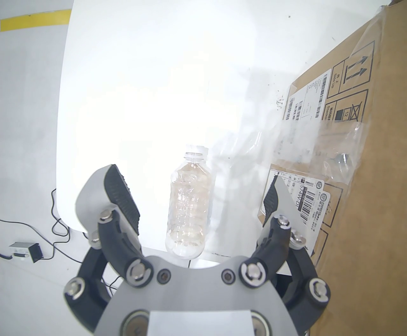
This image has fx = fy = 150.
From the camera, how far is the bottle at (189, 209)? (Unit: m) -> It's roughly 0.264 m from the lens.
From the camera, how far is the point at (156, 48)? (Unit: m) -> It's roughly 0.246 m from the lens.
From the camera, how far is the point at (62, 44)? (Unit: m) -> It's roughly 0.905 m from the lens.
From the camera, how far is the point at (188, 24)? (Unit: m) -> It's roughly 0.236 m from the lens.
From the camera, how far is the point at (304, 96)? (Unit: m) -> It's roughly 0.192 m from the lens.
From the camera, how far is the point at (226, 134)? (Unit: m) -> It's roughly 0.264 m from the lens.
